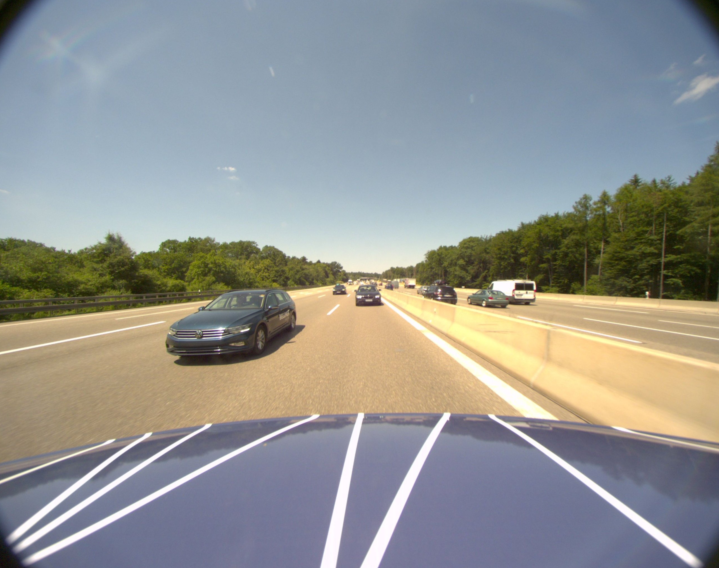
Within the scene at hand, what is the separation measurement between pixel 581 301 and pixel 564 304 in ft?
21.8

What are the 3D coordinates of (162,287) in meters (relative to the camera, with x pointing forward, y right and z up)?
(30.45, -23.47, -0.48)

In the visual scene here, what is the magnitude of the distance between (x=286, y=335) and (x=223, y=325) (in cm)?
324

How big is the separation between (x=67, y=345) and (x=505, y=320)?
17.3 m

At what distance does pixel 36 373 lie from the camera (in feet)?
17.5

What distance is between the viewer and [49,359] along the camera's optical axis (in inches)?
247

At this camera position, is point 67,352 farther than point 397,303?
No

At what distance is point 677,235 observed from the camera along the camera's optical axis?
4412cm

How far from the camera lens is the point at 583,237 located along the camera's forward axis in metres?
57.5

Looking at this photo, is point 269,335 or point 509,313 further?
point 509,313

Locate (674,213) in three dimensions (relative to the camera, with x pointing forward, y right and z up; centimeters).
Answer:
(4448, 5525, 1230)

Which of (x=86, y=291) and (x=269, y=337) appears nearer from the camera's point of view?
(x=269, y=337)

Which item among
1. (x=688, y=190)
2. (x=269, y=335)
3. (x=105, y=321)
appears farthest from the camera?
(x=688, y=190)

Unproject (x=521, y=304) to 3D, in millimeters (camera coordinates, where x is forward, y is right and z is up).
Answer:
(15993, 10199, -1344)

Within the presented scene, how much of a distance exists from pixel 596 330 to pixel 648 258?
55987mm

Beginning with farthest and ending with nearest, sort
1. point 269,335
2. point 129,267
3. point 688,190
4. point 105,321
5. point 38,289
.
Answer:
point 688,190
point 129,267
point 38,289
point 105,321
point 269,335

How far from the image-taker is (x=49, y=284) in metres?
21.1

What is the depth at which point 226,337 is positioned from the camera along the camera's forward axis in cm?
511

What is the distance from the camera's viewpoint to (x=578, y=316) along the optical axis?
15024 millimetres

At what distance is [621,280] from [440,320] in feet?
194

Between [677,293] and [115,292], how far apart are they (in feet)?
262

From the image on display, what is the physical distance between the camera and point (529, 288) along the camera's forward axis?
65.8 feet

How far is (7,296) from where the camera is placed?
1712cm
